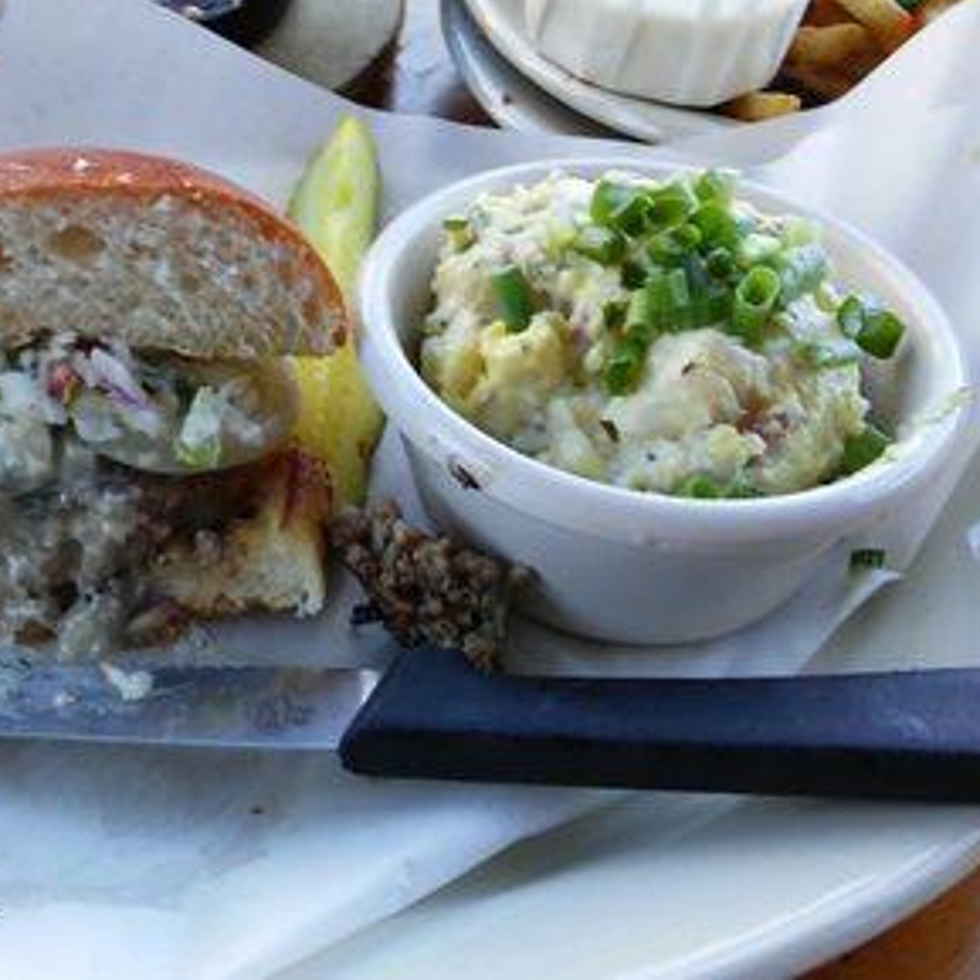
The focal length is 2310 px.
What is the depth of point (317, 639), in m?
0.373
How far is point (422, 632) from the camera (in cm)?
35.6
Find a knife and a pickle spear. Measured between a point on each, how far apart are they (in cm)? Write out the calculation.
Knife: pixel (449, 720), depth ~ 33.0 cm
Pickle spear: pixel (340, 245), depth ~ 41.1 cm
Offset across the image ~ 7.5 cm
Depth offset = 41.1 - 33.0 = 8.1 cm
Straight-line distance = sqrt(offset across the image**2 + depth offset**2) = sqrt(7.5**2 + 8.1**2) = 11.0 cm
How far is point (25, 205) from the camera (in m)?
0.354
